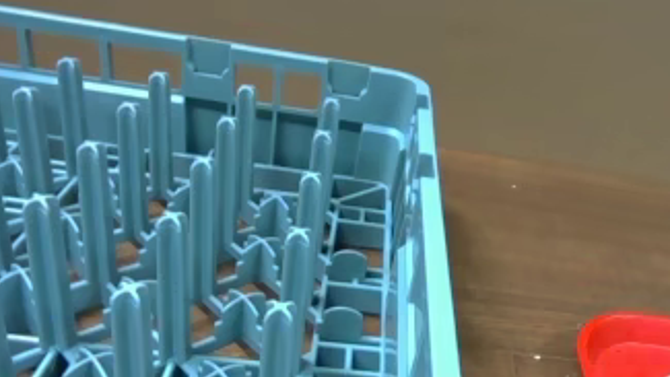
**How much distance separates the camera from point (407, 91)? In m, please. Tell me briefly.**
Around 0.461 m.

**Out of point (91, 293) and point (411, 268), which is closer in? Tell me briefly.**
Pretty sure it's point (411, 268).

**How far is point (67, 27) from where the picture was taken? In m, please. Tell me briefly.**
0.476 m.

**Give me the depth of point (108, 118). In m, please. Tell me briefly.**
Depth: 0.496 m.

